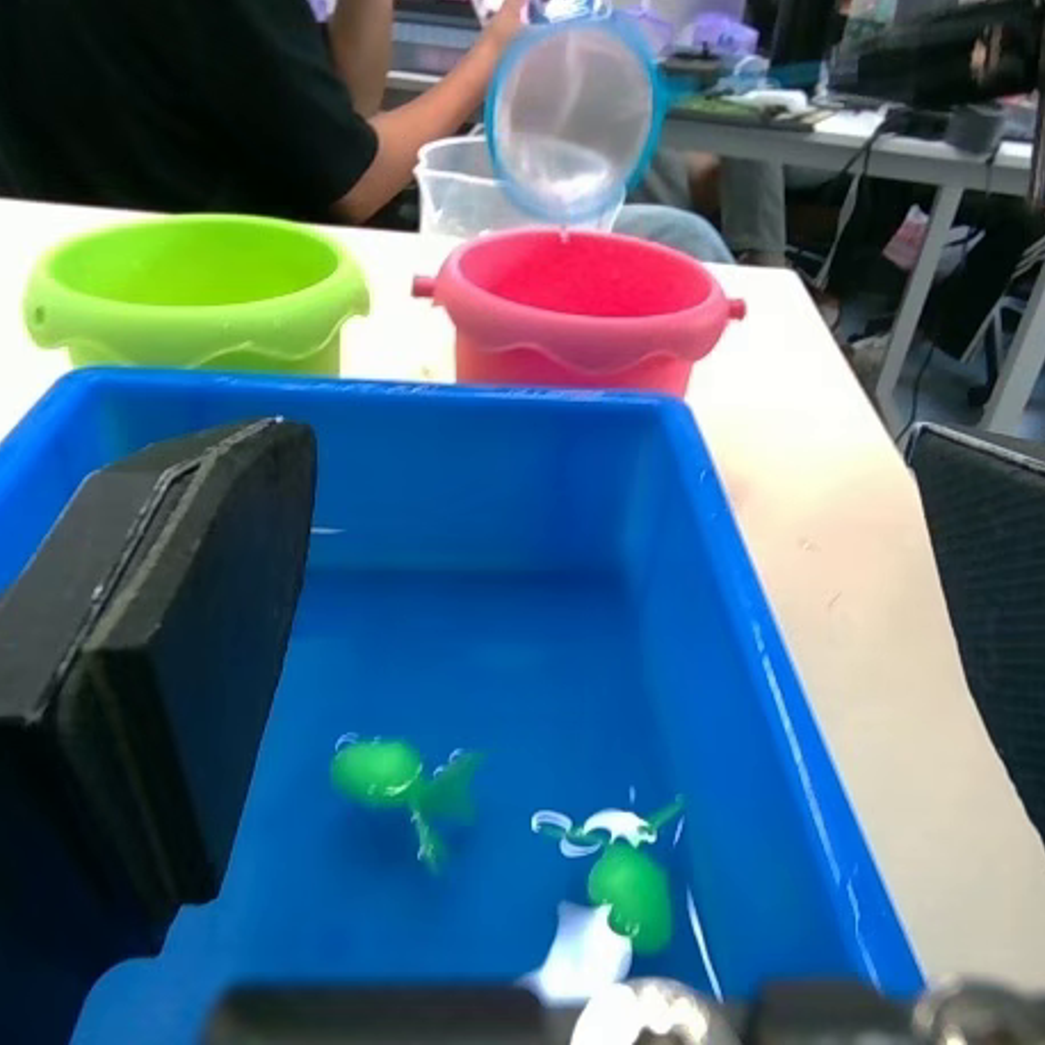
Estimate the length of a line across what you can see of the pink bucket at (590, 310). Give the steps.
Actual size ≈ 12.1 cm
Endpoints: (435, 302), (738, 319)
Size in the image = √((738 - 435)² + (319 - 302)²) = 303 px
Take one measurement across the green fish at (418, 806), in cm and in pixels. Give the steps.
Actual size ≈ 3.3 cm
Endpoints: (343, 795), (471, 815)
Size in the image = √((471 - 343)² + (815 - 795)²) = 130 px
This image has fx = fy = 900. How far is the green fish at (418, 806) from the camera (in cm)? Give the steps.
Distance from the camera = focal length × actual size / size in the image = 900 × 3.3 / 130 = 22.8 cm
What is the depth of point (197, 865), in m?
0.07
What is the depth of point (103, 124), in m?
0.86
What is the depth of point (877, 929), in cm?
14.9
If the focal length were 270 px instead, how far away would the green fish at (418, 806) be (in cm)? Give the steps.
Distance from the camera = focal length × actual size / size in the image = 270 × 3.3 / 130 = 6.9 cm
